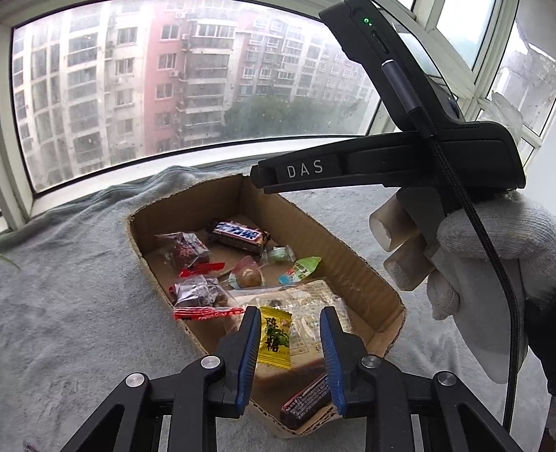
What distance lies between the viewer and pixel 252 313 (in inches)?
4.29

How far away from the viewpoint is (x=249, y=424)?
16.5 centimetres

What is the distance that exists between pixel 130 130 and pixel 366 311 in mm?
434

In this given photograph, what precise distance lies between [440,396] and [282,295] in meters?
0.183

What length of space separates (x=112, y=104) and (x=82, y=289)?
0.889ft

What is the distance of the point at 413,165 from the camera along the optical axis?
0.091 metres

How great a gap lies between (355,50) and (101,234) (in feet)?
1.136

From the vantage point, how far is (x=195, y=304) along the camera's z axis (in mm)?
183

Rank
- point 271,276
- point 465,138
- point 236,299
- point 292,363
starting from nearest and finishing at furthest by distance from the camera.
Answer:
1. point 465,138
2. point 292,363
3. point 236,299
4. point 271,276

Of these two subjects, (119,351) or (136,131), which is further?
(136,131)

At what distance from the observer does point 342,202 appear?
448mm

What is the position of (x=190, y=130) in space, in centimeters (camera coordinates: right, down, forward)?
(-15.9, -17.4, 41.9)

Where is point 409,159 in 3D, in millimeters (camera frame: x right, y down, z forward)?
(52, -28, 90)

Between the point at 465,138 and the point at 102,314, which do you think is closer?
the point at 465,138

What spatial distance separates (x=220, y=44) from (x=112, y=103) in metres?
0.196

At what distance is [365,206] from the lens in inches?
17.92

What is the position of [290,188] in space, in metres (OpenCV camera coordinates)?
(0.006, -0.019, 0.126)

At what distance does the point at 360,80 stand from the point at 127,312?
68.5 cm

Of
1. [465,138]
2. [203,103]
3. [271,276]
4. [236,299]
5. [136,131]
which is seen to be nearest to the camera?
[465,138]

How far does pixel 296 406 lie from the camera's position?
15.4 cm

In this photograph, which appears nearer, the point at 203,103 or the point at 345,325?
the point at 345,325

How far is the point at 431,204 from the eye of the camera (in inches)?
4.58

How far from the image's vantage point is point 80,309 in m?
0.203
